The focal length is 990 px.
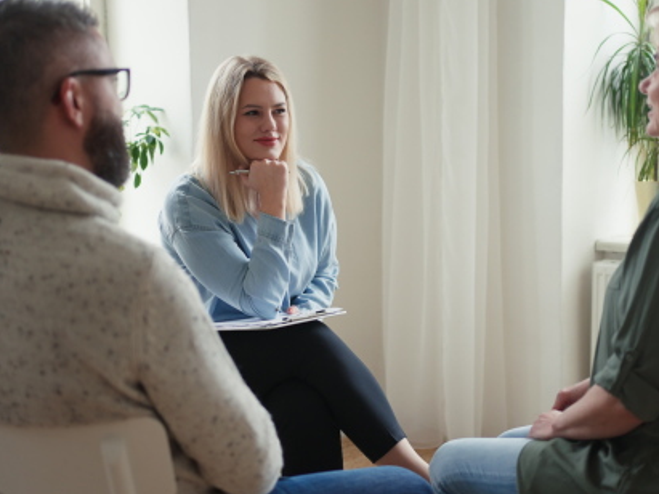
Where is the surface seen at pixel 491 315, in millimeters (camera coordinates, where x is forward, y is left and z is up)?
(3288, -543, -228)

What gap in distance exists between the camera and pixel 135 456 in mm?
1175

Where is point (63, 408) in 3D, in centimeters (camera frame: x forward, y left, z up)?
(117, 31, -19)

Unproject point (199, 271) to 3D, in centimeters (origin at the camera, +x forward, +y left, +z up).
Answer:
(234, 31, -6)

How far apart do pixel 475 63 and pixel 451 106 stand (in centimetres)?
16

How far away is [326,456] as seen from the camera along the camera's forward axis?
2.24m

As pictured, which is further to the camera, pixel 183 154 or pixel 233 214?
pixel 183 154

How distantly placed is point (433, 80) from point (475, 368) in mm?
966

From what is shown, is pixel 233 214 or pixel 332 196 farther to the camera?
pixel 332 196

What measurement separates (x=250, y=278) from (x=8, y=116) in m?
1.08

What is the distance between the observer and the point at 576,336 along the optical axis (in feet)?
10.6

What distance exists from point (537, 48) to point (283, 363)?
149 centimetres

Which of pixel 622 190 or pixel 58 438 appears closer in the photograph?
pixel 58 438

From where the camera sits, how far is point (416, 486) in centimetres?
162

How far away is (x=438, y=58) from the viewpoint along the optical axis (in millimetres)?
3236

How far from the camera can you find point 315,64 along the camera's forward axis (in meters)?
3.46

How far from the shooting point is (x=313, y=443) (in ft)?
7.27

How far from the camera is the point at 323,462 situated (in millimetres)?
2238

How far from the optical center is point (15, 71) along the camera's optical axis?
1.24m

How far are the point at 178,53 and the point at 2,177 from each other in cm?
197

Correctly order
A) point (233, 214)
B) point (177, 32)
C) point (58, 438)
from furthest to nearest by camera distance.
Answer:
1. point (177, 32)
2. point (233, 214)
3. point (58, 438)

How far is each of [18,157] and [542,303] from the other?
7.45ft

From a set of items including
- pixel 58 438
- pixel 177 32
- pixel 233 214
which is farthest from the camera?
pixel 177 32
